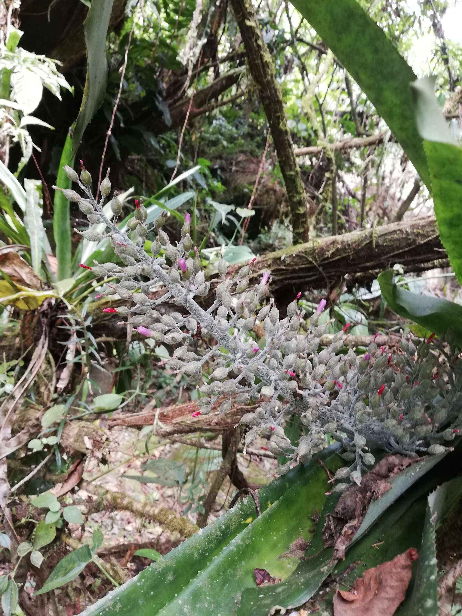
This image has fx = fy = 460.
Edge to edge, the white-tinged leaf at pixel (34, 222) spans 4 cm.
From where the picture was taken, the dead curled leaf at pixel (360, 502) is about 57 cm away.
